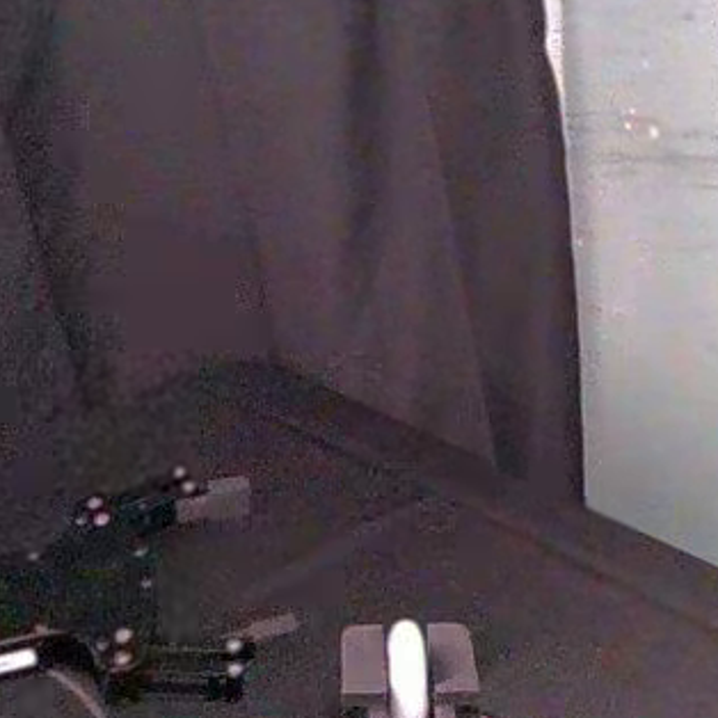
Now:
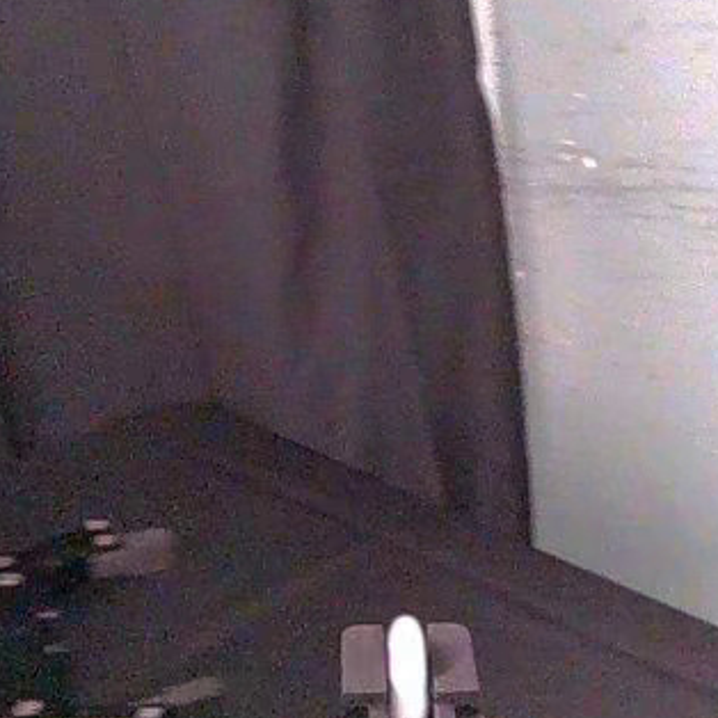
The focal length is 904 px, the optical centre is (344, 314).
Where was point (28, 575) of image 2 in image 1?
[120, 516]
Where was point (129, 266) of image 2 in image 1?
[196, 228]
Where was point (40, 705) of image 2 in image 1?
[134, 633]
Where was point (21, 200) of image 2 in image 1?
[95, 162]
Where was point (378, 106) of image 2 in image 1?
[442, 73]
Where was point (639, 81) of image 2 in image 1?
[706, 50]
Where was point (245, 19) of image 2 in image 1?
out of view
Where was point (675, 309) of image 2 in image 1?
out of view
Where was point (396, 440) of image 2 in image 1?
[451, 402]
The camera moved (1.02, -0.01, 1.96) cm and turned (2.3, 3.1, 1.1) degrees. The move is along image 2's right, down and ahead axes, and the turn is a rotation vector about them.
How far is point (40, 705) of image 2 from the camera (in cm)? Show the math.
In image 1: (134, 633)
Lens distortion: small
With the camera's turn undone = (134, 633) rotated by (-2.3, -3.1, -1.1) degrees = (85, 684)
Disparity in x = 85 - 40 = 45 px
Pixels from centre = 85 - 344 = -259 px
Depth = (focal length * move right - pixels from centre * move ahead) / disparity = (904 * 1.02 - (-259) * 1.96) / 45 = (922.08 - (-507.64)) / 45 = 1429.72 / 45 = 31.8 cm
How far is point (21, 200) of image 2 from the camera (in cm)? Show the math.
In image 1: (95, 162)
Lens distortion: small
With the camera's turn undone = (95, 162) rotated by (-2.3, -3.1, -1.1) degrees = (41, 202)
Disparity in x = 41 - 21 = 20 px
Pixels from centre = 41 - 344 = -303 px
Depth = (focal length * move right - pixels from centre * move ahead) / disparity = (904 * 1.02 - (-303) * 1.96) / 20 = (922.08 - (-593.88)) / 20 = 1515.96 / 20 = 75.8 cm
